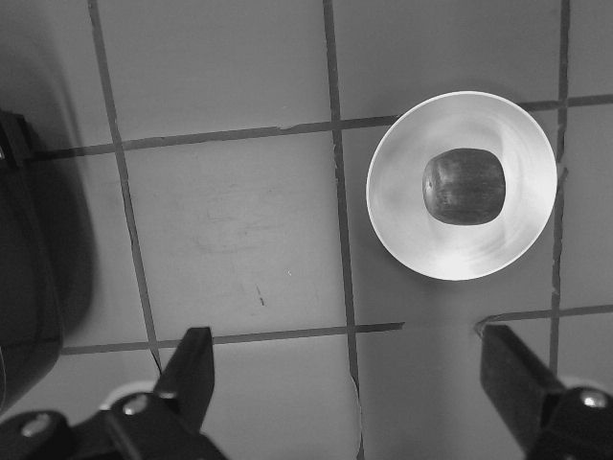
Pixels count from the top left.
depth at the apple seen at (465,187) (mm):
410
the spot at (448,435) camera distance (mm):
558
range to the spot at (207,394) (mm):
137
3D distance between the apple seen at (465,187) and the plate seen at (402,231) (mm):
98
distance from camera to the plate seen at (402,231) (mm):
489
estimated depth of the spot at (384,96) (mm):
468
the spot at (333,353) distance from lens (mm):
535
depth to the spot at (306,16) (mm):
452
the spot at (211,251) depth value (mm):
508
